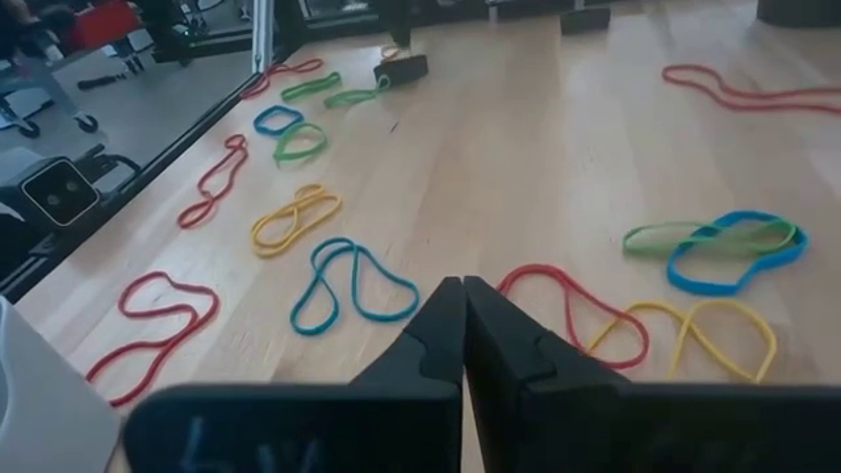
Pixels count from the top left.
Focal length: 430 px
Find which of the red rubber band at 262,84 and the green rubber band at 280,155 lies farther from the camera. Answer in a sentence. The farther one is the red rubber band.
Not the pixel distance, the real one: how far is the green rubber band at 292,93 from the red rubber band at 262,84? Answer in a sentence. It comes to 3.3 inches.
